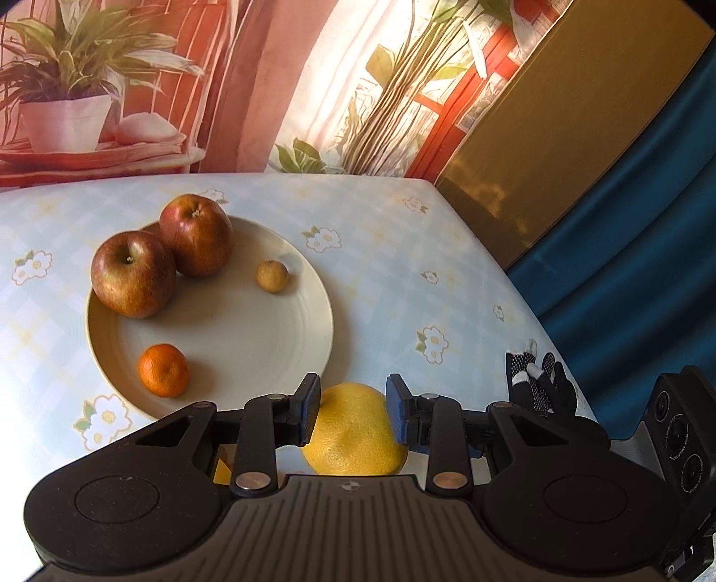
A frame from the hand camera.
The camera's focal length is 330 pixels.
Question: Find the distance between the point at [321, 412] and the camera. Measure in inches. A rough figure will do.
Answer: 5 inches

Question: What is the distance between the camera and the point at [96, 120]?
Options: 10 inches | 7 inches
Answer: 10 inches

Question: How much distance separates the camera from the point at [213, 251]?
Options: 21 inches | 13 inches | 8 inches
Answer: 8 inches

Question: Could you tell me how far apart the point at [96, 120] and the point at [213, 251] really are?
Options: 10 inches | 7 inches
Answer: 10 inches

Question: Quick one: the point at [370, 164] or the point at [138, 379], which is farther out from the camera?
Options: the point at [370, 164] | the point at [138, 379]
Answer: the point at [370, 164]

Question: How long would a straight line from the point at [138, 379] to the point at [370, 164] be?
Options: 12 inches | 19 inches
Answer: 19 inches

Question: Does the gap between the lens and the point at [336, 348] exceed 5 inches?
Options: Yes | No
Answer: Yes

